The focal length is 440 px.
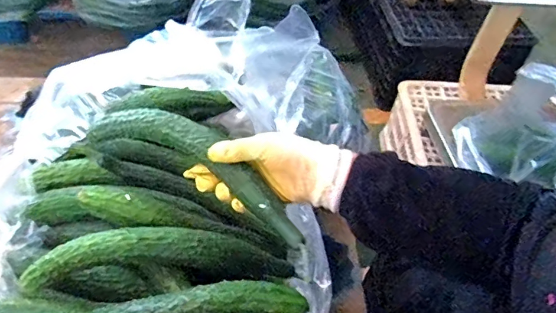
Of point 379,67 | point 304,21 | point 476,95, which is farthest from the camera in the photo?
point 379,67

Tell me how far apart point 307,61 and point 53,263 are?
0.47m

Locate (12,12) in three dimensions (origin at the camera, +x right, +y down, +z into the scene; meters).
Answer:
(-0.737, -0.399, 1.237)

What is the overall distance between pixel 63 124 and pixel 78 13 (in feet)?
2.71

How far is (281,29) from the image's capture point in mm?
743

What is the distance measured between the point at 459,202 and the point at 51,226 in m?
0.46

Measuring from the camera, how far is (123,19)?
4.045 feet

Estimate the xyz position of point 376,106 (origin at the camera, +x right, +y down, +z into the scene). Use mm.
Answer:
(291, -150, 1326)

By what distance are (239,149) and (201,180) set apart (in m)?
0.07

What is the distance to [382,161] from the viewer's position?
17.45 inches

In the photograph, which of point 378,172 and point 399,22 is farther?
point 399,22

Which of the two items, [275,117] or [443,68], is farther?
[443,68]

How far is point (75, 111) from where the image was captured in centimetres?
55.5

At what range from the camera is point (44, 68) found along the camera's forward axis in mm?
1388

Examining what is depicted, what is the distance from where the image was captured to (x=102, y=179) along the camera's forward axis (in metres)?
0.59

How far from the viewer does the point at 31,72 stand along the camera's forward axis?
137.9 cm

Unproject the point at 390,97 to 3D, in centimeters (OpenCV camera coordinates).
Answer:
(32.7, -17.2, 130.0)

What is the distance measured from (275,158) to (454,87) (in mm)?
817

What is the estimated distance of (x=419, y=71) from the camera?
3.941 feet

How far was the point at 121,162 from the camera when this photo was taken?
0.58m

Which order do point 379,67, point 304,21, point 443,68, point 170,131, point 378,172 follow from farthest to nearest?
point 379,67
point 443,68
point 304,21
point 170,131
point 378,172

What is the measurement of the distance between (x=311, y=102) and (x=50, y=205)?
17.16 inches

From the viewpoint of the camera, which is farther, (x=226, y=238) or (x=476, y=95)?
(x=476, y=95)
